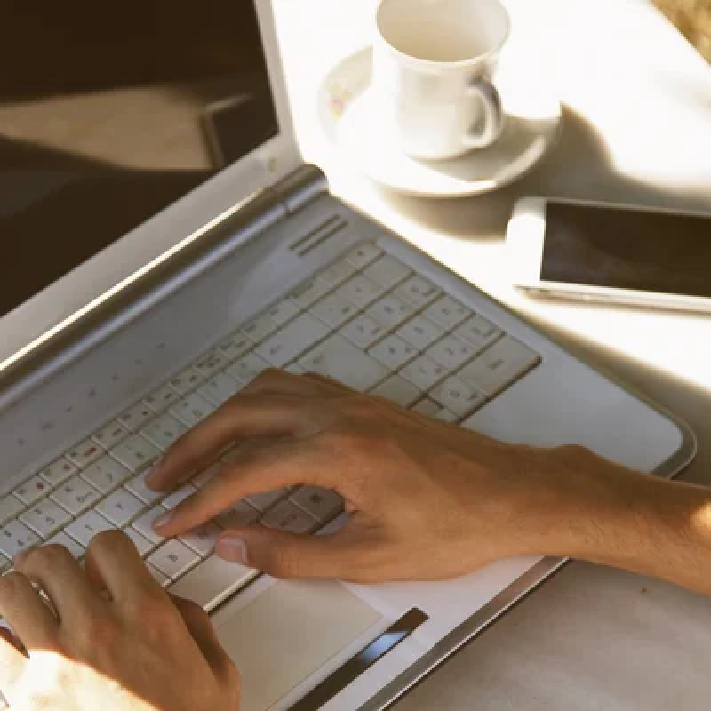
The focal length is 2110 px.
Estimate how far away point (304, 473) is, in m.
0.926
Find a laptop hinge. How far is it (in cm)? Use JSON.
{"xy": [13, 379], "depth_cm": 99.6}
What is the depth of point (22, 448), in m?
0.973
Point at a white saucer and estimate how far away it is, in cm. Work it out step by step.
Location: (436, 173)
Edges: (322, 121), (550, 148)
Span in the image = √((550 - 322)² + (148 - 121)²) = 230 px
Actual span ≈ 11.7 cm
Distance = focal length × actual span / span in the image = 2110 × 11.7 / 230 = 107.3 cm
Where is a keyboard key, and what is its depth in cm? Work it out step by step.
Location: (345, 365)
Edges: (308, 352), (384, 377)
Span in the image = √((384 - 308)² + (377 - 352)²) = 80 px
Actual span ≈ 3.8 cm
Distance = focal length × actual span / span in the image = 2110 × 3.8 / 80 = 100.2 cm
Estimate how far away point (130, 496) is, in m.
0.950
